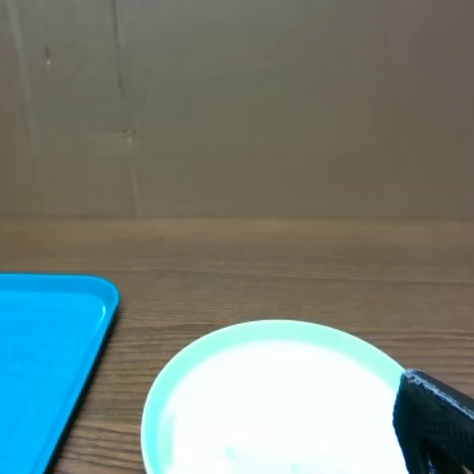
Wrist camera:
In camera coordinates, the round plate seen at (278, 395) has a depth of 31.6 cm.
To bring the tool in line with the round plate seen at (278, 395), nudge it right.
